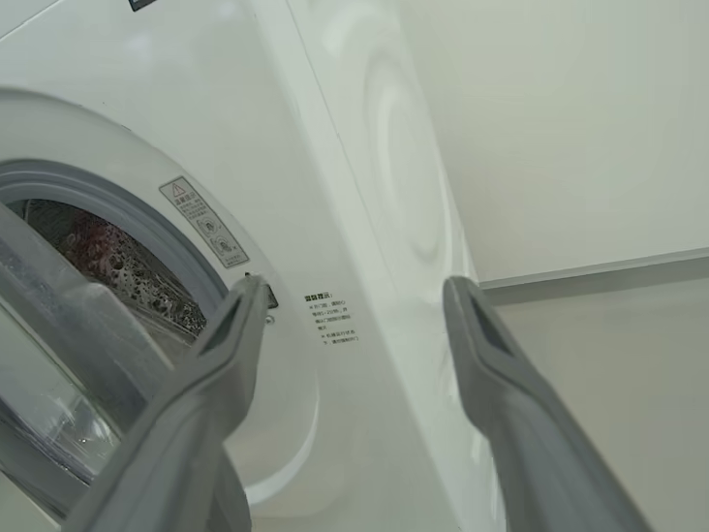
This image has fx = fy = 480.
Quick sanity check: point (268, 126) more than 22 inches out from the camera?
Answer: No.
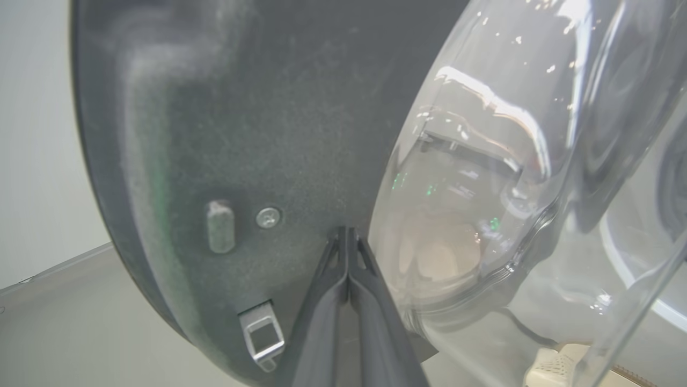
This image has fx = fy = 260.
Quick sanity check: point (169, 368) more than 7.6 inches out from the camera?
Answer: Yes.
